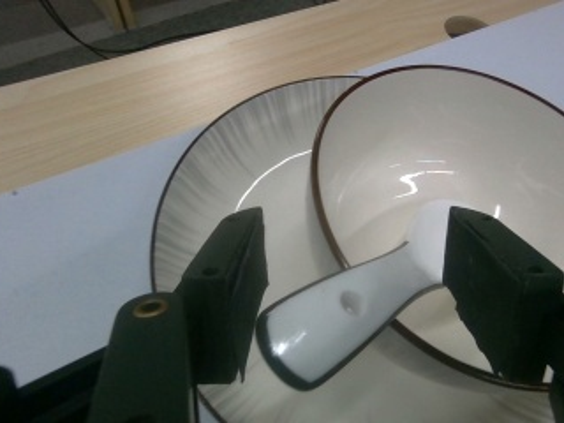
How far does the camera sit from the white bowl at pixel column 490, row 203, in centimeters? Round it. 16 cm
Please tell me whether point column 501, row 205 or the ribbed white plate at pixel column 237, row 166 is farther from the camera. The ribbed white plate at pixel column 237, row 166
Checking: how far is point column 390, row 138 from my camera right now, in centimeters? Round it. 15 cm
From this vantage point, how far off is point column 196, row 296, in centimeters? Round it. 6 cm
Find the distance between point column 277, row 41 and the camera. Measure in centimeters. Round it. 30 cm
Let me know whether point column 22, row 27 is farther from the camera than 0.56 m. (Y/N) Y
